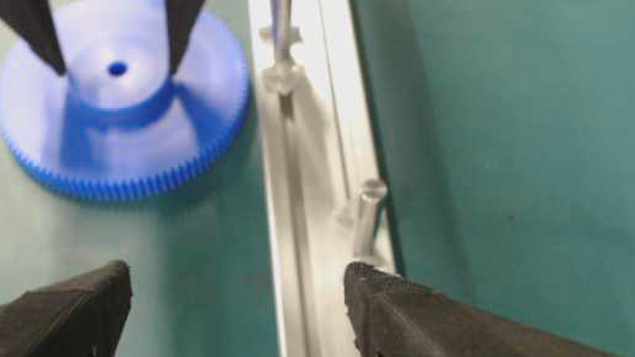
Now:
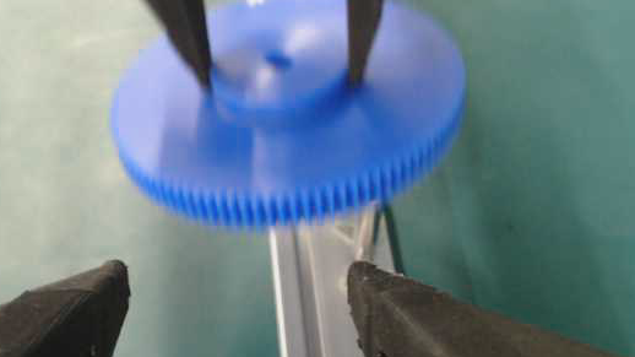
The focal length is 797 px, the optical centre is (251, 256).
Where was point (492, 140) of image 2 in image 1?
[492, 128]
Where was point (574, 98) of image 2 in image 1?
[576, 84]
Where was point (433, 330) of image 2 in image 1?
on the gripper
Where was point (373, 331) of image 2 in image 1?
on the gripper
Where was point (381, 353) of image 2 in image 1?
on the gripper
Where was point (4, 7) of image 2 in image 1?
out of view
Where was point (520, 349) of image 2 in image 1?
on the gripper
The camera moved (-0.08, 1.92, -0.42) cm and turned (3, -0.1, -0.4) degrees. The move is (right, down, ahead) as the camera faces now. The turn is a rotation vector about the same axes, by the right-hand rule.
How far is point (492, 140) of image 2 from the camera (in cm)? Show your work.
Match in image 1: (492, 128)
Lens distortion: small
Corrected for the turn = (492, 128) rotated by (-3, 0.1, 0.4) degrees = (493, 172)
Shift in y = 172 − 140 = 32 px
Pixels from centre = 172 − 256 = -84 px
Depth = (focal length × move down − pixels from centre × move ahead) ÷ shift = (797 × 1.92 − (-84) × (-0.42)) ÷ 32 = (1530.24 − 35.28) ÷ 32 = 1494.96 ÷ 32 = 46.7 cm
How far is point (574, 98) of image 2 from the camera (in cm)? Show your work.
Match in image 1: (576, 84)
Lens distortion: small
Corrected for the turn = (576, 84) rotated by (-3, 0.1, 0.4) degrees = (575, 129)
Shift in y = 129 − 98 = 31 px
Pixels from centre = 129 − 256 = -127 px
Depth = (focal length × move down − pixels from centre × move ahead) ÷ shift = (797 × 1.92 − (-127) × (-0.42)) ÷ 31 = (1530.24 − 53.34) ÷ 31 = 1476.9 ÷ 31 = 47.6 cm
